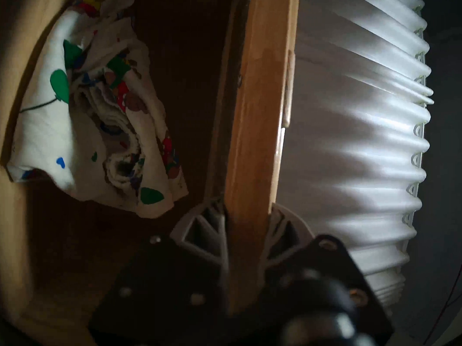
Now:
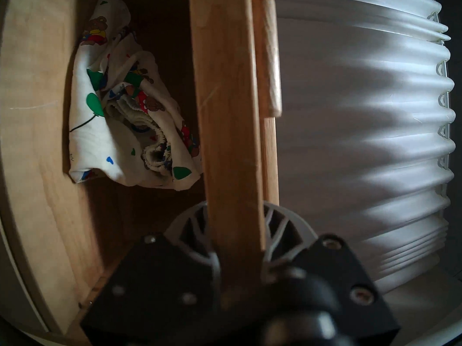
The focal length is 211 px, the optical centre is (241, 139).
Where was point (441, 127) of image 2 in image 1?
[410, 185]
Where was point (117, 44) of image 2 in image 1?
[111, 23]
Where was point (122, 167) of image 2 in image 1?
[76, 174]
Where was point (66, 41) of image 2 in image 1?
[53, 0]
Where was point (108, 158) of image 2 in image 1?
[58, 159]
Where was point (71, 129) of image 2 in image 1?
[22, 109]
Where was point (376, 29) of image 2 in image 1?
[365, 82]
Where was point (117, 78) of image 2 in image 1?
[97, 61]
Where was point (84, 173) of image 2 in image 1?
[25, 172]
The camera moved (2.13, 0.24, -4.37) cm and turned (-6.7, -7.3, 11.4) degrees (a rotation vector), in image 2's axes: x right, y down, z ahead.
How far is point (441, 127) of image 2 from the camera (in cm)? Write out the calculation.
In image 1: (410, 185)
Lens distortion: too large to triangulate
Depth by eye ≈ 135.4 cm
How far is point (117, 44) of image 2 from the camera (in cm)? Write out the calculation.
In image 1: (111, 23)
Lens distortion: too large to triangulate
Depth by eye ≈ 23.8 cm
